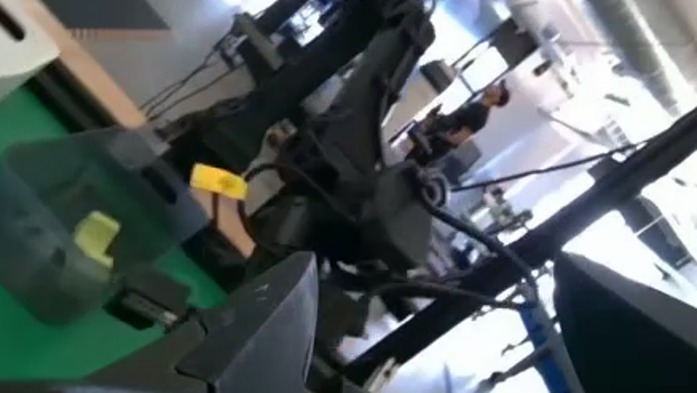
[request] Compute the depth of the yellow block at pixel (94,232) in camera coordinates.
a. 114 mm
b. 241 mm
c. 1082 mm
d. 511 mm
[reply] d
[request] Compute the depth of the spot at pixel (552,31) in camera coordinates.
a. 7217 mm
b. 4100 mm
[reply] b
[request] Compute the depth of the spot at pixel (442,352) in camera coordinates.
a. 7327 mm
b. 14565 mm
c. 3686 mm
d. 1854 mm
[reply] c
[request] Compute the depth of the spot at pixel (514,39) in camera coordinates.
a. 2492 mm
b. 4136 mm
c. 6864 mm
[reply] b
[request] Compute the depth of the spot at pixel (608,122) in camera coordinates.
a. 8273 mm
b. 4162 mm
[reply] b
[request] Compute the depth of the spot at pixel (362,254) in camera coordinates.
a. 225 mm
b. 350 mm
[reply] b
